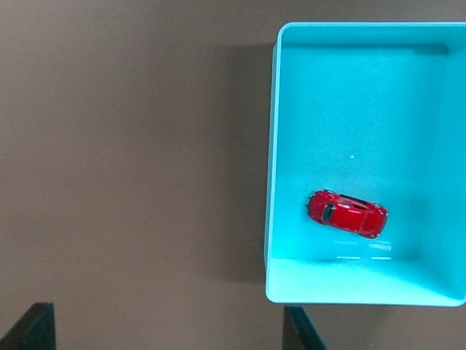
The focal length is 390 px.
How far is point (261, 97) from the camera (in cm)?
51.2
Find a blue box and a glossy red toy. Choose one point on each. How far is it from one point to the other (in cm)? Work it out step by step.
Blue box: at (387, 109), depth ≈ 51.0 cm
Glossy red toy: at (331, 208), depth ≈ 50.6 cm
Gap in the image plane ≈ 15.0 cm
Depth gap = 51.0 − 50.6 = 0.4 cm
Total distance = √(gap in the image plane² + depth gap²) = √(15.0² + 0.4²) = 15.0 cm
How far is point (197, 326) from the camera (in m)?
0.588
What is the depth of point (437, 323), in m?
0.569
